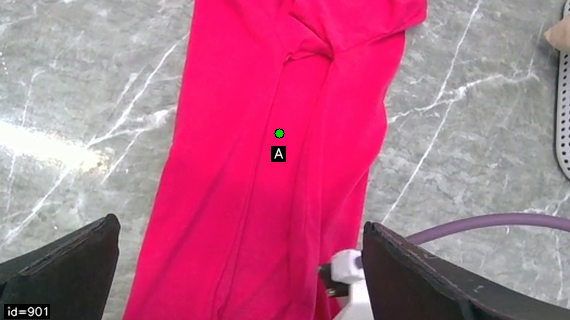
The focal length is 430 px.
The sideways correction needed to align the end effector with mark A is 2.7cm right.
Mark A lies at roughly 43.1cm from the camera.
